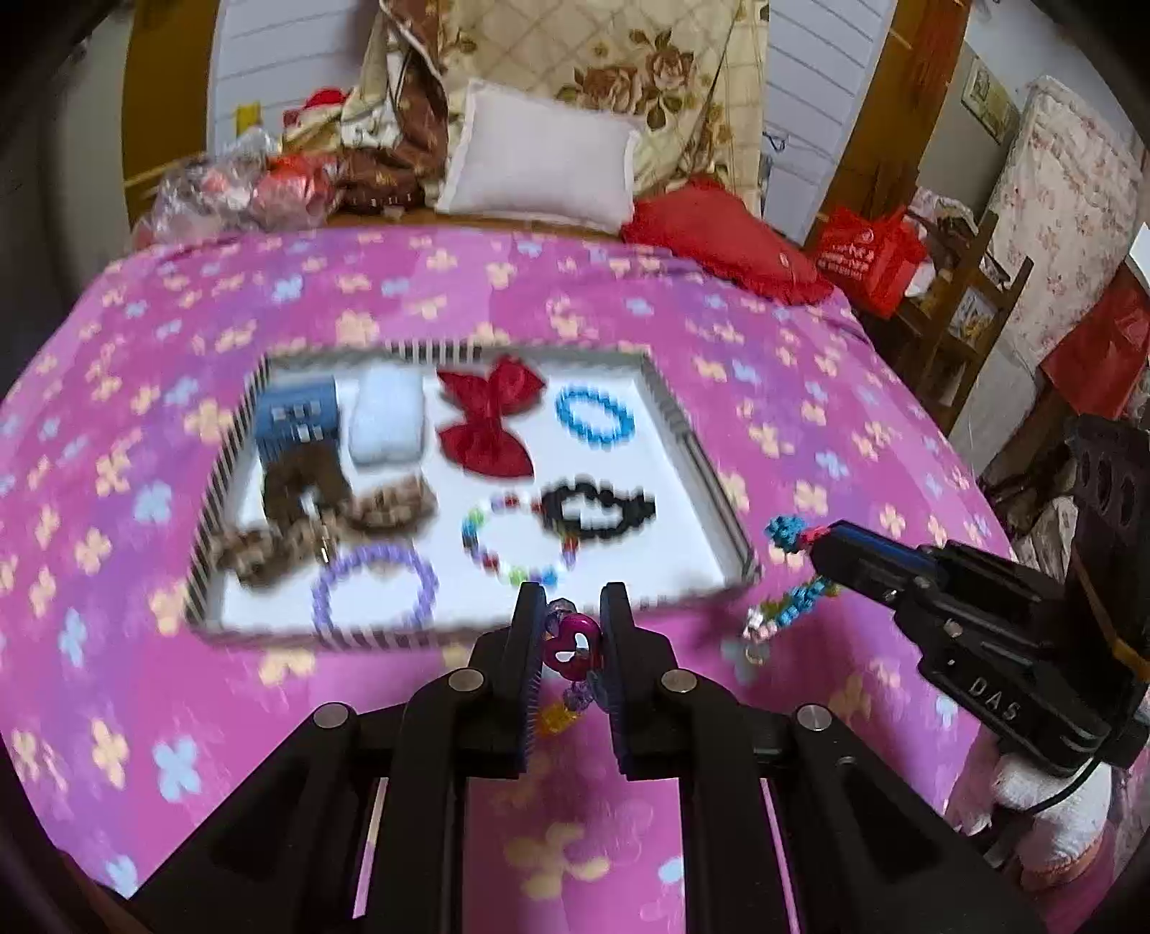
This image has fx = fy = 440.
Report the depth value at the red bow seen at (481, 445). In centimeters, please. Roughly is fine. 29 centimeters
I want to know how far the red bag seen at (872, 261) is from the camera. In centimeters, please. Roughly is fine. 91 centimeters
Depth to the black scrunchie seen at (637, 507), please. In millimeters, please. 291 millimeters
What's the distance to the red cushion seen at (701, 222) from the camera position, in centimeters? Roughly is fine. 71 centimeters
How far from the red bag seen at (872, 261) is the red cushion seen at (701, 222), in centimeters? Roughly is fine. 63 centimeters
